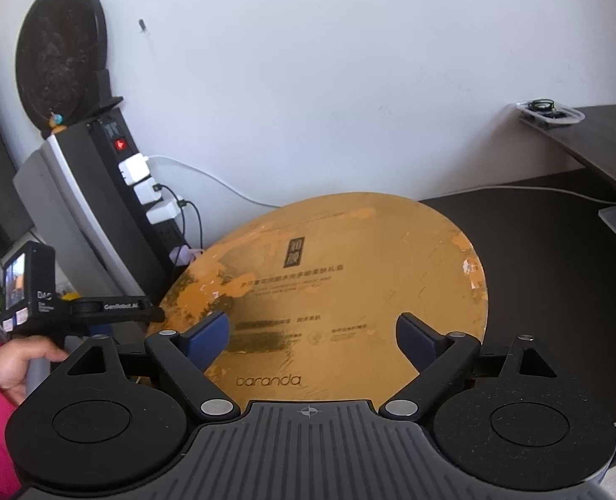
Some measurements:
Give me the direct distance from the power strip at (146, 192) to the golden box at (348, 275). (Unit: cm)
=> 44.4 cm
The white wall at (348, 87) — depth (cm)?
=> 47.8 cm
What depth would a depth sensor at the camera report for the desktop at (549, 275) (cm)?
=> 31.0 cm
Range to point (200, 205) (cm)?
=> 66.7 cm
